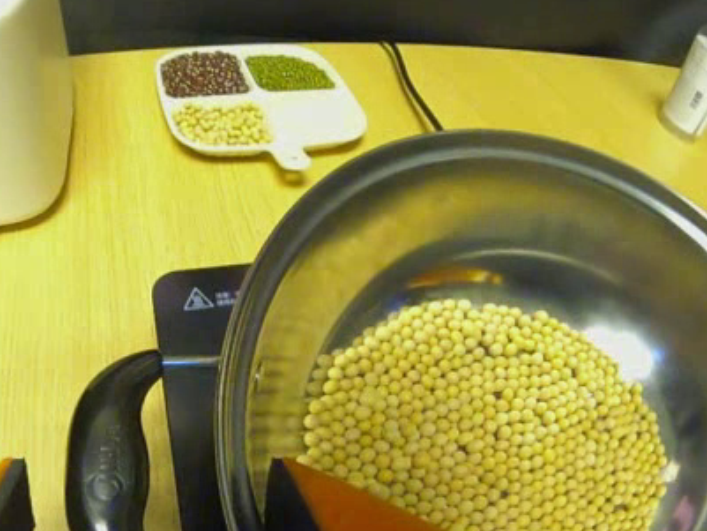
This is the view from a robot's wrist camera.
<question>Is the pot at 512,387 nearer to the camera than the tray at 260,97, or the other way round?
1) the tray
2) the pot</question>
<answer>2</answer>
